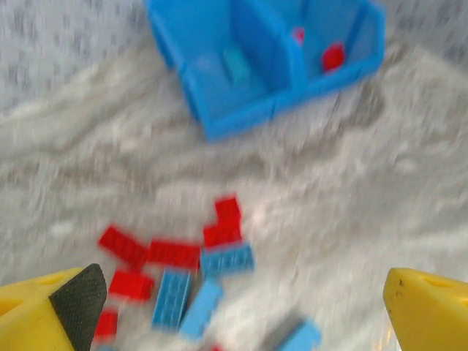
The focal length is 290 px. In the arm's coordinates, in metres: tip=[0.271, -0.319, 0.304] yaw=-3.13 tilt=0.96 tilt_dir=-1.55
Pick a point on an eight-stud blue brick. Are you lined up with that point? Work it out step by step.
Eight-stud blue brick: at (232, 259)
Going straight down, the gripper lands at: (244, 323)
Offset right in the image ≈ -0.013 m
Offset up in the image ≈ 0.069 m
Image right, in the arm's axes = (cos(yaw), sin(yaw)) = (cos(-3.13), sin(-3.13)) = (-1.000, -0.012)
Image up, in the arm's axes = (-sin(yaw), cos(yaw)) = (0.012, -1.000)
Move = offset right × image right + offset up × image up = -0.013 × (-1.000, -0.012) + 0.069 × (0.012, -1.000) = (0.014, -0.069) m
New position = tip + move = (0.271, -0.319) + (0.014, -0.069) = (0.285, -0.388) m
Length of the move = √(0.014² + (-0.069)²) = 0.070 m
Lined up (within 0.02 m)? 0.070 ≥ 0.02, so no
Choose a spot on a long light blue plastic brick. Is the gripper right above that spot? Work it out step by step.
Long light blue plastic brick: at (197, 317)
Going straight down, the gripper lands at: (244, 323)
Offset right in the image ≈ -0.051 m
Offset up in the image ≈ 0.005 m
Image right, in the arm's axes = (cos(yaw), sin(yaw)) = (cos(-3.13), sin(-3.13)) = (-1.000, -0.012)
Image up, in the arm's axes = (-sin(yaw), cos(yaw)) = (0.012, -1.000)
Move = offset right × image right + offset up × image up = -0.051 × (-1.000, -0.012) + 0.005 × (0.012, -1.000) = (0.051, -0.004) m
New position = tip + move = (0.271, -0.319) + (0.051, -0.004) = (0.322, -0.323) m
Length of the move = √(0.051² + (-0.004)²) = 0.051 m
Lined up (within 0.02 m)? 0.051 ≥ 0.02, so no
